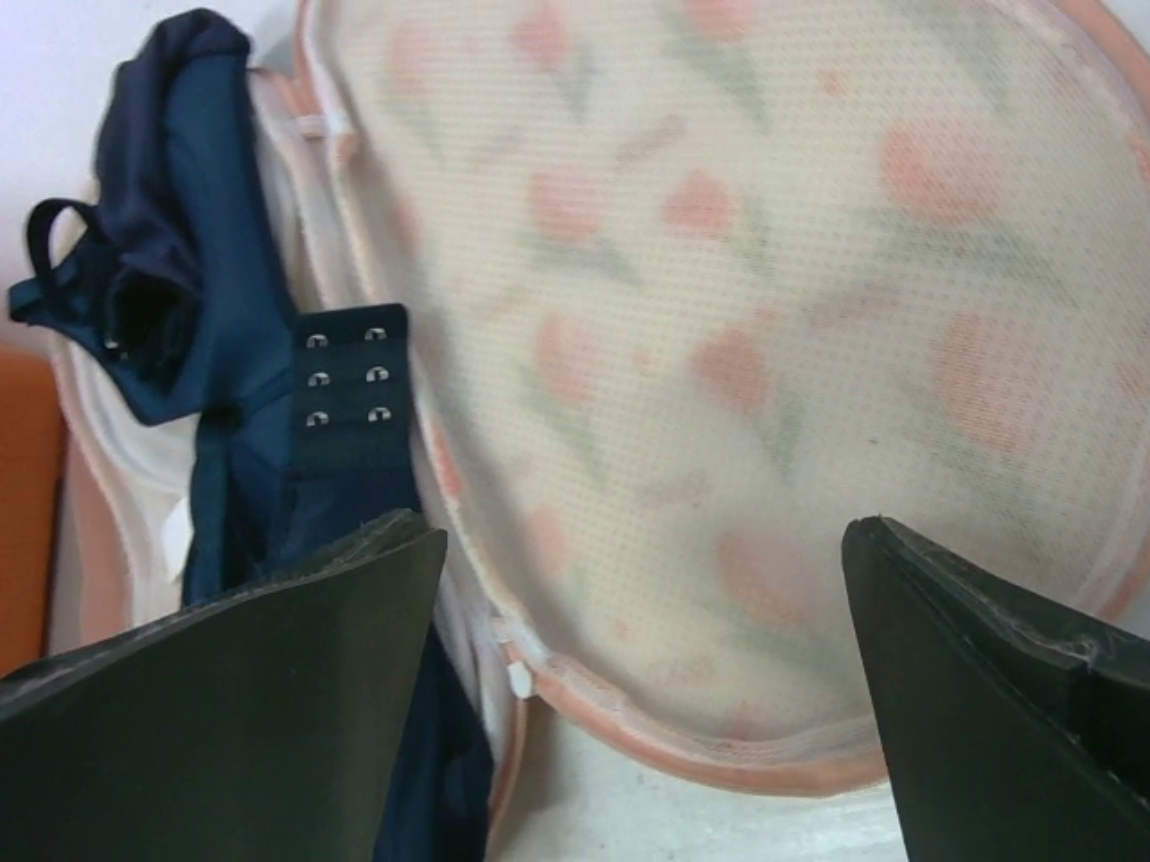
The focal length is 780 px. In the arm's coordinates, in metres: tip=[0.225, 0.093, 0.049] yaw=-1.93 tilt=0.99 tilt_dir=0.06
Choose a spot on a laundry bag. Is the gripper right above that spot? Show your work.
Laundry bag: at (789, 243)
Going straight down, the gripper lands at: (748, 504)
Gap right in the picture ≈ 0.011 m
Gap up in the picture ≈ 0.063 m
Picture right, in the arm's axes = (cos(yaw), sin(yaw)) = (cos(-1.93), sin(-1.93)) = (-0.352, -0.936)
Picture up, in the arm's axes = (-sin(yaw), cos(yaw)) = (0.936, -0.352)
Move = gap right * picture right + gap up * picture up = 0.011 * (-0.352, -0.936) + 0.063 * (0.936, -0.352) = (0.055, -0.032) m
Goal = tip + move = (0.225, 0.093) + (0.055, -0.032) = (0.280, 0.061) m
Distance to move = sqrt(0.055^2 + (-0.032)^2) = 0.064 m
Lined up (within 0.02 m)? 0.064 >= 0.02, so no
